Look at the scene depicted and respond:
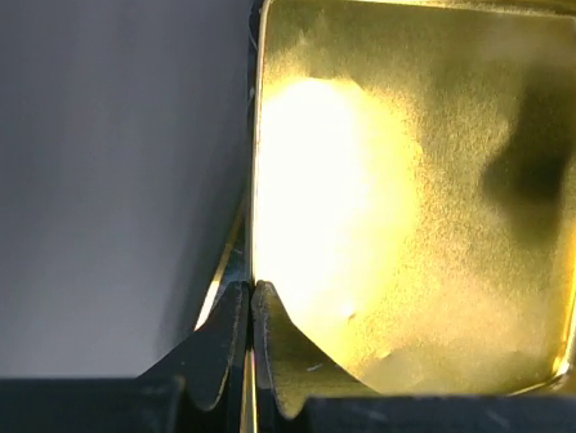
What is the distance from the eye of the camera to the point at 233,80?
0.976 feet

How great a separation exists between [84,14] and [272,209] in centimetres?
16.0

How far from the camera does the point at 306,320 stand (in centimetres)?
18.5

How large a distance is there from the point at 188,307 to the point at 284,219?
0.494 ft

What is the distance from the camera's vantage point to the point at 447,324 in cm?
21.3

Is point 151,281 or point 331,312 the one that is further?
point 151,281

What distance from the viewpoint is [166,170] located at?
28.3 centimetres

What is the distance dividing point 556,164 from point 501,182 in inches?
1.04

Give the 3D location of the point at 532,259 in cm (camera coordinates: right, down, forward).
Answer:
(10.4, 1.8, 22.1)

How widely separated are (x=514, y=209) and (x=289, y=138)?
103 millimetres

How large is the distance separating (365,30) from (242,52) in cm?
14.1

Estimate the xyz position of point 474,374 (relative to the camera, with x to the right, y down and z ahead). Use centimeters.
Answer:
(8.2, 6.9, 22.5)

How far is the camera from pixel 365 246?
19.0cm

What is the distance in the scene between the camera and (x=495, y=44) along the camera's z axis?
191 mm

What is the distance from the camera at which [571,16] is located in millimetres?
199

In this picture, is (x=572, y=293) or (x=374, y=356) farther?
(x=572, y=293)

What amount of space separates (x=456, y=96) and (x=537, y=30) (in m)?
0.040

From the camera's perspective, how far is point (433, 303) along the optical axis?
20.8 centimetres

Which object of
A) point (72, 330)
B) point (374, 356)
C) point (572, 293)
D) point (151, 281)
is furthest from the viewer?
point (151, 281)

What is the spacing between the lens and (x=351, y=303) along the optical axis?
0.192 m

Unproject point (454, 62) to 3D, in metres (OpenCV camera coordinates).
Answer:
(0.059, -0.055, 0.187)

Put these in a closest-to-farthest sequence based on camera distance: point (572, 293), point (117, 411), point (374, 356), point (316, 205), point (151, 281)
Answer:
point (117, 411) < point (316, 205) < point (374, 356) < point (572, 293) < point (151, 281)

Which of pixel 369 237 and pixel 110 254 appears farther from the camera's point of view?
pixel 110 254
